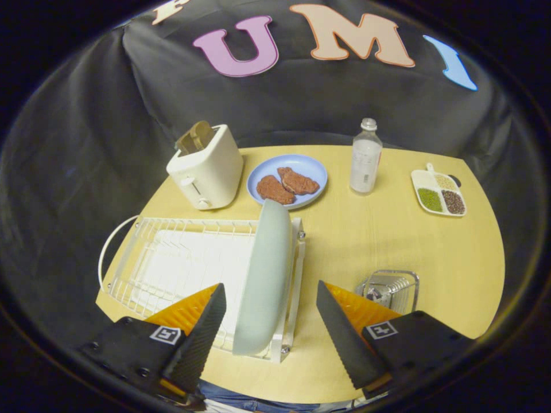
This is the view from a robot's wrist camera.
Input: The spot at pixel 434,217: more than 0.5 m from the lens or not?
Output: No.
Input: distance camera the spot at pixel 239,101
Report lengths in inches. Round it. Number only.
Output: 25
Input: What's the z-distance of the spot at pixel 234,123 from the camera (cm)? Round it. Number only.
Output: 72
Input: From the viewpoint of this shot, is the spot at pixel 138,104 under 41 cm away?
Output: No.
